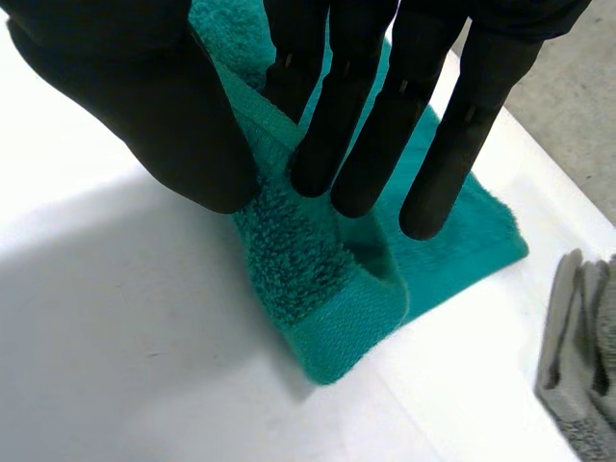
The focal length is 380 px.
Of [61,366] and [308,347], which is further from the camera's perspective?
[308,347]

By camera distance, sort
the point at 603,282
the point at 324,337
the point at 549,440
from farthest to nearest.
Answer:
the point at 603,282 > the point at 549,440 > the point at 324,337

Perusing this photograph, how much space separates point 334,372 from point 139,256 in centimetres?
7.9

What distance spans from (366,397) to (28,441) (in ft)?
0.356

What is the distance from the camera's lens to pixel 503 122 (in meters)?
0.510

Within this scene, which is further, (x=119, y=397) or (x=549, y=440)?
(x=549, y=440)

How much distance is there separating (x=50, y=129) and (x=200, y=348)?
0.098 meters

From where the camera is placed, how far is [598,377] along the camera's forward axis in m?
0.216

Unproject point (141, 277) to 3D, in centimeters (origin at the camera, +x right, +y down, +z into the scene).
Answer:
(-5.5, 1.7, 12.6)

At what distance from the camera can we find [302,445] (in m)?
0.125

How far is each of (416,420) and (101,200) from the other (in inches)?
5.89

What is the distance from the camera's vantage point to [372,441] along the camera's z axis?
139 mm

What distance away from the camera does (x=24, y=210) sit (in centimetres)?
11.9

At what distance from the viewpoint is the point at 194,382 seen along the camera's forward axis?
117 mm

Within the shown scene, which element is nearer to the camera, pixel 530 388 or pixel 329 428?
pixel 329 428

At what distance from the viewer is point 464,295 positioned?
222 mm

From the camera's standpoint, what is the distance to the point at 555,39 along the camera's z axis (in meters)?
0.508

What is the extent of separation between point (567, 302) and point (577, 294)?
0.015 meters

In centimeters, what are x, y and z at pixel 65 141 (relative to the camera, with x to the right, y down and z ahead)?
(-8.9, -3.2, 14.0)

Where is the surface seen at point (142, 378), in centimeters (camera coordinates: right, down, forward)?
(-4.7, 4.4, 11.0)

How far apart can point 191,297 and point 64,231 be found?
0.046m

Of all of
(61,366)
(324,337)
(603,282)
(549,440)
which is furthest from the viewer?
(603,282)

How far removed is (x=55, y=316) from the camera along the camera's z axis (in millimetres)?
108
